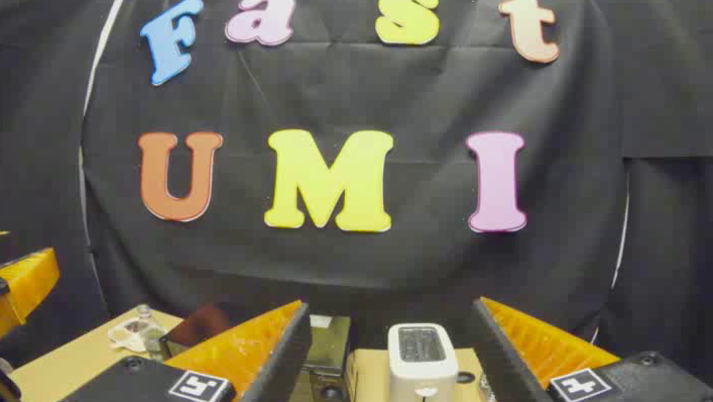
**what's the real distance the surface at (149,49) to the surface at (138,224)**
The vector from the surface at (149,49) to the surface at (138,224) has a length of 65.3 centimeters.

**How long would a straight line from the surface at (647,205) to the surface at (515,82) be?**
As the crow flies, the surface at (647,205) to the surface at (515,82) is 55.4 centimeters.

**The surface at (138,224) vs the surface at (647,205): is the first one nearer the camera? Yes or no?**
No.

**How far is the surface at (515,82) from me, looking through this camera?**
Measured from the camera, the surface at (515,82) is 78.2 centimeters away.

